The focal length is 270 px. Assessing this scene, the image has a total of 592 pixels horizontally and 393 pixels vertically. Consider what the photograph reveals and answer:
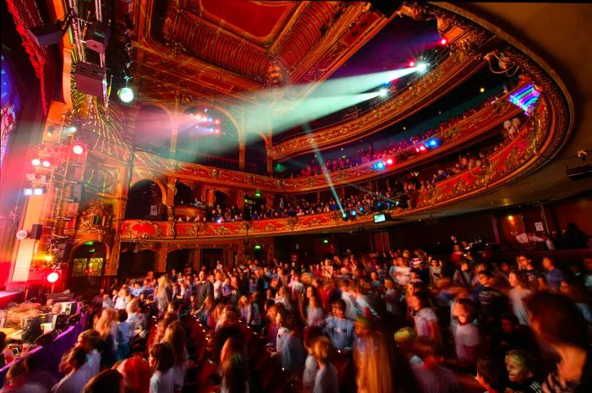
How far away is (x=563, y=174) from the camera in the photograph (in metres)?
7.20

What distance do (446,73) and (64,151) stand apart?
15.8m

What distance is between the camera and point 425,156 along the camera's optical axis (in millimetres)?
13266

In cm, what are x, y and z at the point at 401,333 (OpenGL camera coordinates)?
(108, -141, -275)

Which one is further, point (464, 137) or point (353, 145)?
point (353, 145)

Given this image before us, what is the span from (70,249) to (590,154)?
60.0 ft

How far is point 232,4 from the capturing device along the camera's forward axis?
1233 cm

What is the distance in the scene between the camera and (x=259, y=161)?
20750 millimetres

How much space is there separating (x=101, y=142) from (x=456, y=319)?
15.8 metres

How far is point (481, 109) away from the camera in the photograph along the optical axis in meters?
10.7

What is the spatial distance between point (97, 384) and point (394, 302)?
4.77 meters

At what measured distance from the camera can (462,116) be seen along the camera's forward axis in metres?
11.9

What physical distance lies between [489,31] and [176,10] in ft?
46.7

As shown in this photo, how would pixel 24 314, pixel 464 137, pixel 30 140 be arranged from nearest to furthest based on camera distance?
1. pixel 24 314
2. pixel 30 140
3. pixel 464 137

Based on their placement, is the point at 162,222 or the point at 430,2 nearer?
the point at 430,2

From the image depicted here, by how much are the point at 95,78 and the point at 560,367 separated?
7662 mm

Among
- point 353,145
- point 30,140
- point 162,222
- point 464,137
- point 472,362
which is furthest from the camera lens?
point 353,145

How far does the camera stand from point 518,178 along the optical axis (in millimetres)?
7199

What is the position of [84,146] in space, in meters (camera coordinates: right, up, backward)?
(-7.65, 1.80, -9.64)

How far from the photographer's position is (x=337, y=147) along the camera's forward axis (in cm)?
1886

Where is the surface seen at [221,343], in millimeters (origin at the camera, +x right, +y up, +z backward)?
(-897, -1764, -3201)

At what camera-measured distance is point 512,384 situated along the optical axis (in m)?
2.08
